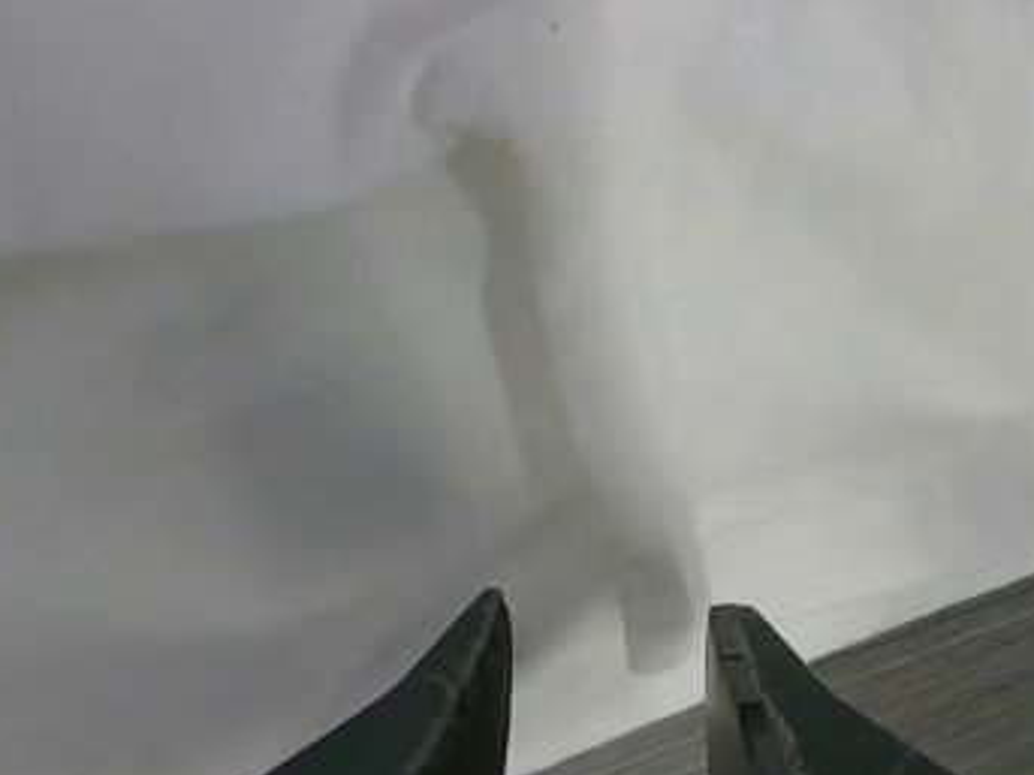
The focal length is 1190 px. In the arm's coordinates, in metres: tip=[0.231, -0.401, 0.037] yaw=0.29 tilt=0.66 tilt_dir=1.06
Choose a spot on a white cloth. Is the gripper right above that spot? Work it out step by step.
White cloth: at (990, 167)
Where the gripper would land: (560, 574)
Offset right in the image ≈ 0.060 m
Offset up in the image ≈ 0.051 m
Image right, in the arm's axes = (cos(yaw), sin(yaw)) = (cos(0.29), sin(0.29)) = (0.958, 0.286)
Image up, in the arm's axes = (-sin(yaw), cos(yaw)) = (-0.286, 0.958)
Move = offset right × image right + offset up × image up = 0.060 × (0.958, 0.286) + 0.051 × (-0.286, 0.958) = (0.043, 0.066) m
Target = tip + move = (0.231, -0.401) + (0.043, 0.066) = (0.274, -0.335) m
Length of the move = √(0.043² + 0.066²) = 0.079 m
Lined up (within 0.02 m)? 0.079 ≥ 0.02, so no
